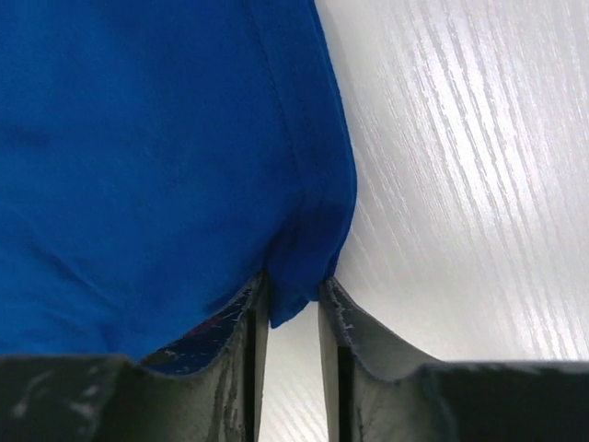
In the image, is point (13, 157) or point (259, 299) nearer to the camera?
point (259, 299)

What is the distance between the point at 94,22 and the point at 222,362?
0.371 ft

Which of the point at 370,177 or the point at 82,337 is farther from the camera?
the point at 82,337

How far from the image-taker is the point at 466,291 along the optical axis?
143 millimetres

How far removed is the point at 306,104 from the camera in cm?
12.4

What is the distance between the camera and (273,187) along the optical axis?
13.4cm

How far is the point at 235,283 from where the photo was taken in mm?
150

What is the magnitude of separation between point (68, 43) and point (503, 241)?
0.517 feet

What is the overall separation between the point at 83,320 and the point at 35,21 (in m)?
0.110

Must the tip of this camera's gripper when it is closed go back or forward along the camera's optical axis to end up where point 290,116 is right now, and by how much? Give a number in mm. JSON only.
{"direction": "back", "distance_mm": 22}

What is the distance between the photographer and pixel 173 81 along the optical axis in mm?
127

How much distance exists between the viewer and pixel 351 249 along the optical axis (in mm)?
143

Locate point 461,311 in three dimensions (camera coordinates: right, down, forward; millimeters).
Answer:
(63, 34, 147)

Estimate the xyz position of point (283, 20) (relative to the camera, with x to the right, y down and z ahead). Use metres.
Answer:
(-0.003, -0.059, 0.118)

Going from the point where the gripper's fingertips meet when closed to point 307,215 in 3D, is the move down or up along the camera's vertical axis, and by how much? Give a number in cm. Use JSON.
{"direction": "up", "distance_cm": 2.3}

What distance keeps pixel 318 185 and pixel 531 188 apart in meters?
0.069

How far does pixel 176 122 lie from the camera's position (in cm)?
13.2

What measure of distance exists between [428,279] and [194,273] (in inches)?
3.40

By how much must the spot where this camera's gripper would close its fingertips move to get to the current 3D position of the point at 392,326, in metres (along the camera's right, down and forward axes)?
(0.038, 0.019, 0.004)

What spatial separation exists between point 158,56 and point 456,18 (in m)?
0.090

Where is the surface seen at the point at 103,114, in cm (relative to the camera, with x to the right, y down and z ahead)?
(-6.4, -3.6, 13.5)

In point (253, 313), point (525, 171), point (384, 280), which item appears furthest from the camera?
point (384, 280)

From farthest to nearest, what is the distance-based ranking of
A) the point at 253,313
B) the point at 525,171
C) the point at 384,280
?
the point at 384,280 → the point at 525,171 → the point at 253,313

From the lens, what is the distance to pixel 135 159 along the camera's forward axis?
13.9cm

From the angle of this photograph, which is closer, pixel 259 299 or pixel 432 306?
pixel 259 299

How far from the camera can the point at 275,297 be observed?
5.91 inches

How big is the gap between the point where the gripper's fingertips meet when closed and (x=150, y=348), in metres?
0.068
